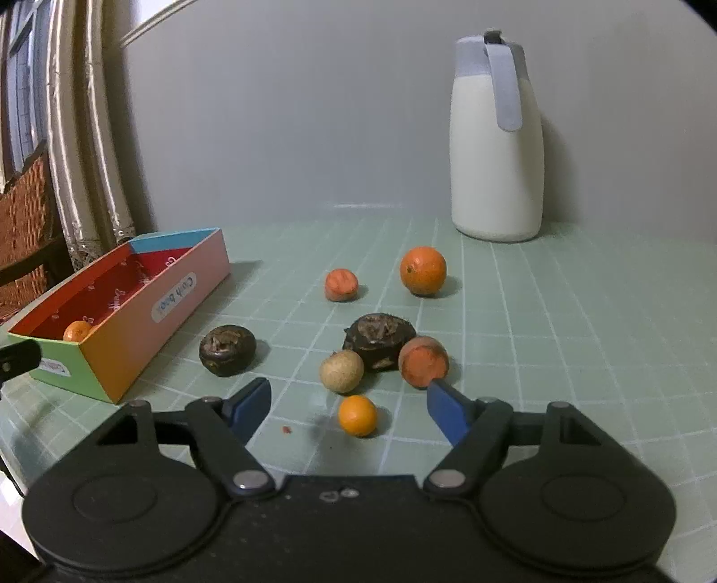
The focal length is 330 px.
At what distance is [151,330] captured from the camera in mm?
251

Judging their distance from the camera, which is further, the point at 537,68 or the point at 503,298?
the point at 537,68

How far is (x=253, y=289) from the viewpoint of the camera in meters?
0.349

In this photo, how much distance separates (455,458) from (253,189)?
25.36 inches

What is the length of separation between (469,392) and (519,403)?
1.26 inches

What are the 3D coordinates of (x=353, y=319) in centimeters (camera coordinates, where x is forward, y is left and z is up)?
(27.7, -0.2, -1.1)

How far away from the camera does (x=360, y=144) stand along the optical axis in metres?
0.509

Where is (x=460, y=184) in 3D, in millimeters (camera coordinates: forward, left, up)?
(390, -141, 155)

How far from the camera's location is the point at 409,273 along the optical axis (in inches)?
10.99

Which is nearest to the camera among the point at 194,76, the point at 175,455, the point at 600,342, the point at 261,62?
the point at 175,455

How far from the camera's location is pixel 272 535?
4.2 cm

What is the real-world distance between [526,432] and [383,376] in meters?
0.137

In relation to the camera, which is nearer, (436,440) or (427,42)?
(436,440)

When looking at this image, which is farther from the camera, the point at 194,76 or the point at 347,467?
the point at 194,76

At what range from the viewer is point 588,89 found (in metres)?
0.333

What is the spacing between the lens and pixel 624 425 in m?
0.137

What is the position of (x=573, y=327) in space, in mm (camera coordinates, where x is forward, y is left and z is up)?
(225, -180, -18)

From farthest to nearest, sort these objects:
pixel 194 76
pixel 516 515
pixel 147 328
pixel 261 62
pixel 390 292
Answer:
pixel 194 76 > pixel 261 62 > pixel 390 292 > pixel 147 328 > pixel 516 515

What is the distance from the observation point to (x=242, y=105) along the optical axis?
1.737 ft

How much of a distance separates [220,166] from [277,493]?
689mm

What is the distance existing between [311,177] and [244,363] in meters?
0.431

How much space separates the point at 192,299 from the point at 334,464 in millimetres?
237

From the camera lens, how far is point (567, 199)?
1.432 feet
